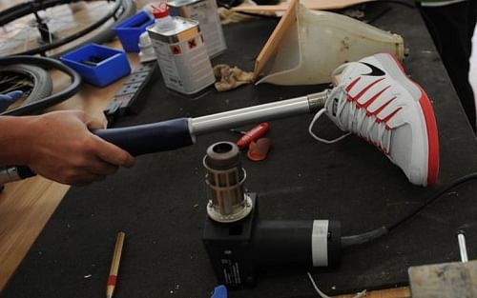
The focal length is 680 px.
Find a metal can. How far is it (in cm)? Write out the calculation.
Location: (182, 56)
Edge pixels: (171, 20), (197, 91)
Size in the image = √((197 − 171)² + (91 − 20)²) = 76 px
True size ≈ 16.5 cm
Depth = focal length × true size / size in the image = 680 × 16.5 / 76 = 147.6 cm
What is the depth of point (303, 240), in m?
1.003
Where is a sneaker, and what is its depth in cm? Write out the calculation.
Location: (385, 114)
Edge pixels: (340, 67), (438, 171)
Size in the image = √((438 − 340)² + (171 − 67)²) = 143 px
True size ≈ 24.1 cm
Depth = focal length × true size / size in the image = 680 × 24.1 / 143 = 114.6 cm
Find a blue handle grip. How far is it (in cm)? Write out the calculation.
Location: (150, 136)
Edge pixels: (93, 132), (190, 134)
Size in the image = √((190 − 93)² + (134 − 132)²) = 97 px
True size ≈ 16.2 cm
Depth = focal length × true size / size in the image = 680 × 16.2 / 97 = 113.6 cm
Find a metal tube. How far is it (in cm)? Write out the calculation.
Location: (258, 113)
Edge pixels: (189, 128), (325, 99)
Size in the image = √((325 − 189)² + (128 − 99)²) = 139 px
True size ≈ 25.0 cm
Depth = focal length × true size / size in the image = 680 × 25.0 / 139 = 122.3 cm
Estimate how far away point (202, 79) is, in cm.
152.6
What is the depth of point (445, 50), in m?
1.692
